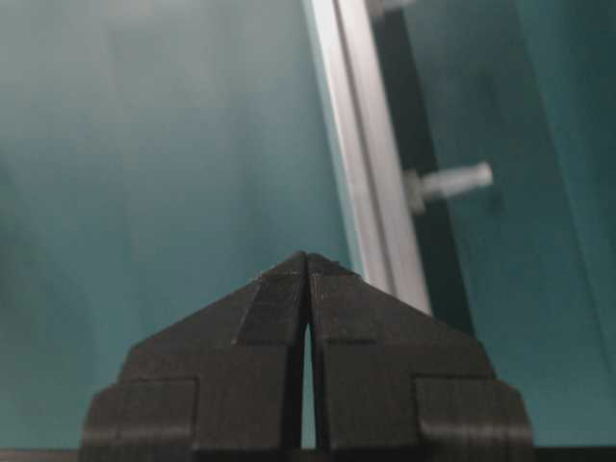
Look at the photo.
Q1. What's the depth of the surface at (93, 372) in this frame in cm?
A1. 40.5 cm.

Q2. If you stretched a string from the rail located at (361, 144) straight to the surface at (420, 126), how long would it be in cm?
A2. 6.0 cm.

